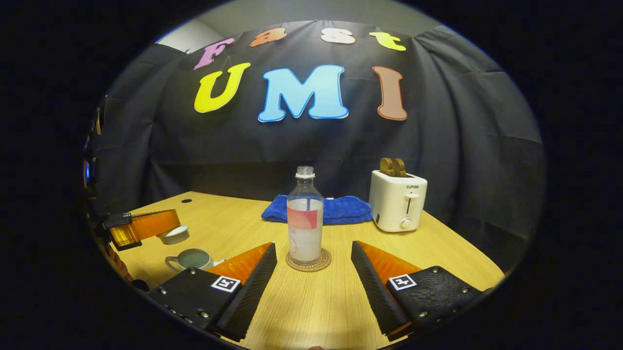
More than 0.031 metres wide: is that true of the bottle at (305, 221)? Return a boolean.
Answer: true
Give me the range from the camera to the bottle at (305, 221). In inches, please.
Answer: 8.4 inches
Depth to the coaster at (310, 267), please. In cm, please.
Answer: 22.9 centimetres
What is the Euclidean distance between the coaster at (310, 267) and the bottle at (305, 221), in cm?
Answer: 10.8 centimetres
